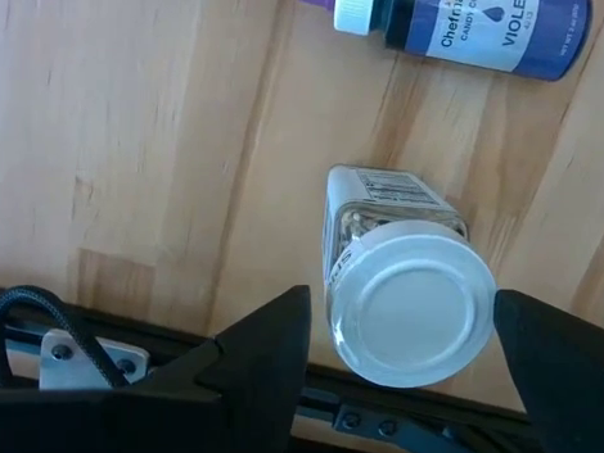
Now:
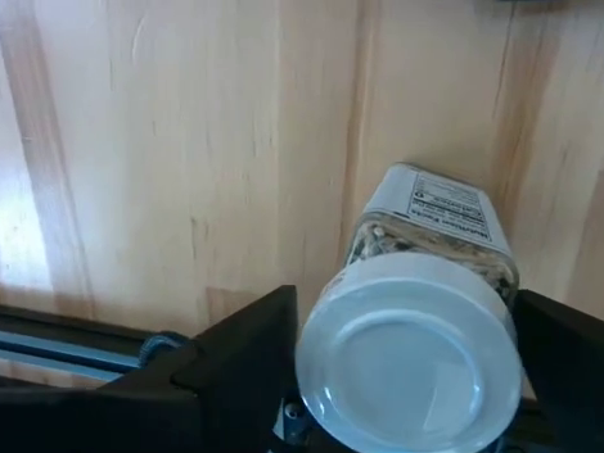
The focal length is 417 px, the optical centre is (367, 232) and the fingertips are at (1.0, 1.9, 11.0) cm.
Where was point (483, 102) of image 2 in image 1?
[366, 121]
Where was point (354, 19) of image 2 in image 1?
[267, 31]
